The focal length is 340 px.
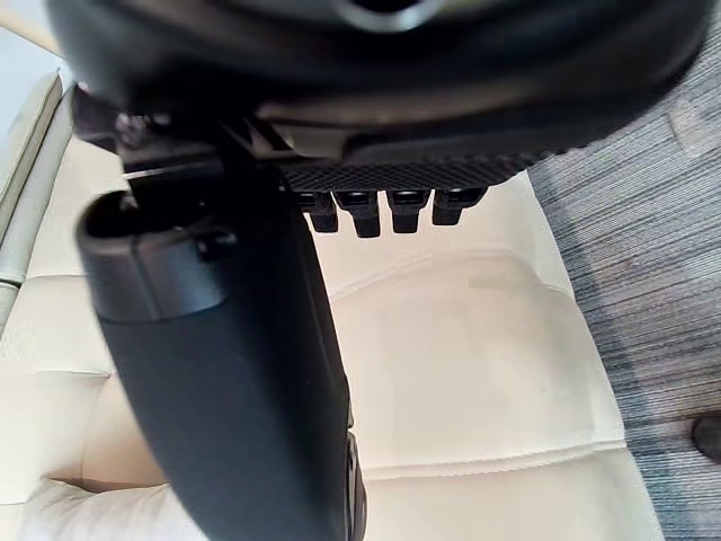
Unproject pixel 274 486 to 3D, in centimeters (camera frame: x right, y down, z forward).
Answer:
(-1.8, 4.0, 6.4)

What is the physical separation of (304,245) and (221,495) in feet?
0.165

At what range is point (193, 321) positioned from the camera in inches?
2.02

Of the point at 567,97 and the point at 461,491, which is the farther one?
the point at 461,491

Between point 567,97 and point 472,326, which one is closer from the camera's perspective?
point 567,97

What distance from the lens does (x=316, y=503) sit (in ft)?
0.229

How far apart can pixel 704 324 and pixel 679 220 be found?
0.636ft

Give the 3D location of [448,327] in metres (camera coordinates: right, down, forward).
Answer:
(0.081, 0.051, 0.337)

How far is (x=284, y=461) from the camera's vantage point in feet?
0.206

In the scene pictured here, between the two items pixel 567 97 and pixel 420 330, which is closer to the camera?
pixel 567 97

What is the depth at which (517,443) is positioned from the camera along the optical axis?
0.265m

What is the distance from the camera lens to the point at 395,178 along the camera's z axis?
2.94 inches

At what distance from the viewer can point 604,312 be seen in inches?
27.06

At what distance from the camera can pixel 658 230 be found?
0.649 metres

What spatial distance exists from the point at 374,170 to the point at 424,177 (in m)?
0.011

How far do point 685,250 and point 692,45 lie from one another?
780mm

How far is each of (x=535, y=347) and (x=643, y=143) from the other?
0.678 m

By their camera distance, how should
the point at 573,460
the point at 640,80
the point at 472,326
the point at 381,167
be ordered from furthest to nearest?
the point at 472,326 → the point at 573,460 → the point at 381,167 → the point at 640,80

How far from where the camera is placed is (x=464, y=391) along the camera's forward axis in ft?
1.002

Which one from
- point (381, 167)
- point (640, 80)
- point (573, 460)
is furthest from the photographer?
point (573, 460)

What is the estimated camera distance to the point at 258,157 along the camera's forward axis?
2.27 inches

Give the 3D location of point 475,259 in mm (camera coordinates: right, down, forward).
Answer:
(113, -16, 351)

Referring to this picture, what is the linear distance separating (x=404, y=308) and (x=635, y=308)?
55.5 centimetres
